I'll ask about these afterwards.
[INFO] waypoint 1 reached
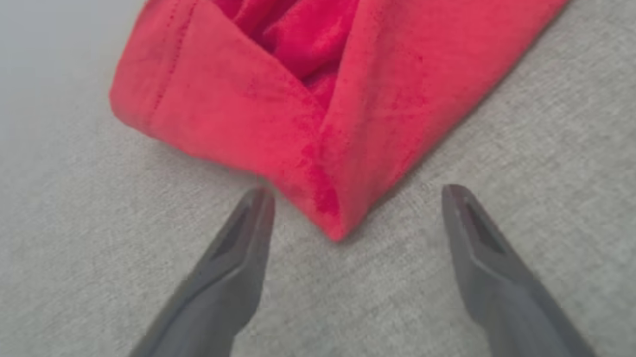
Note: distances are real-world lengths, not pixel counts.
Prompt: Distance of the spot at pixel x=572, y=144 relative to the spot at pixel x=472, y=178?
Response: 2.8cm

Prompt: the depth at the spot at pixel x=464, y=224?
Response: 8.6cm

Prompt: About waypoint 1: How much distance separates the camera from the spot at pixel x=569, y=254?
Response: 9.5cm

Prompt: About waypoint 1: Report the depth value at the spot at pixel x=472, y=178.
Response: 11.4cm

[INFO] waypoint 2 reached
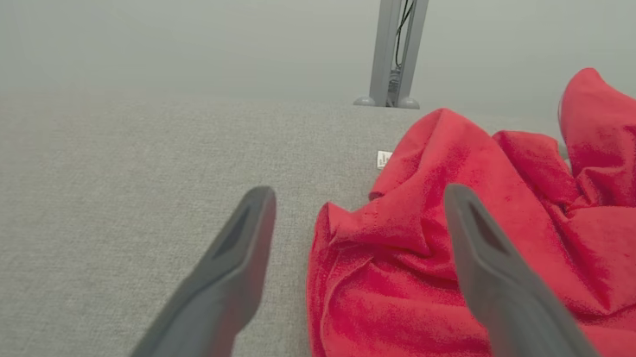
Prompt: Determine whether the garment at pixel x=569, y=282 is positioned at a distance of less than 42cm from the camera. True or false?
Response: true

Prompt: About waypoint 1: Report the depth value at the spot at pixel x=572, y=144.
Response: 10.7cm

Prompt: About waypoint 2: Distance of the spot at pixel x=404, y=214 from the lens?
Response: 21.3cm

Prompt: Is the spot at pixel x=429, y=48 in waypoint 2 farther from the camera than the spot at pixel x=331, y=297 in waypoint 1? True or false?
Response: true

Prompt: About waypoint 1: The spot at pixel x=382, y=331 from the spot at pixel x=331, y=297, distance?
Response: 1.6cm

